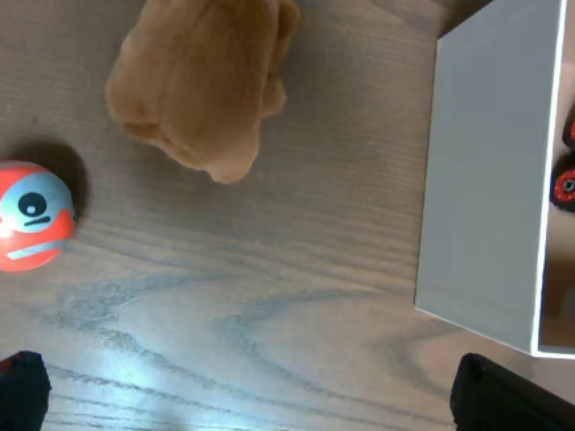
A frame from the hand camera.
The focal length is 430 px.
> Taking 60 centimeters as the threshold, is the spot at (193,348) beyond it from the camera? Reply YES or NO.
NO.
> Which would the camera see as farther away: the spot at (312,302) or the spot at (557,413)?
The spot at (312,302).
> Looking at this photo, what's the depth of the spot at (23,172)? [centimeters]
Approximately 20.4 centimeters.
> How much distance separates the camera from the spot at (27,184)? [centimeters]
Approximately 20.1 centimeters.
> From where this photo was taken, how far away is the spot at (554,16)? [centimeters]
Approximately 19.7 centimeters.
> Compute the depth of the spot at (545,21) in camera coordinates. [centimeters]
Approximately 20.1 centimeters.
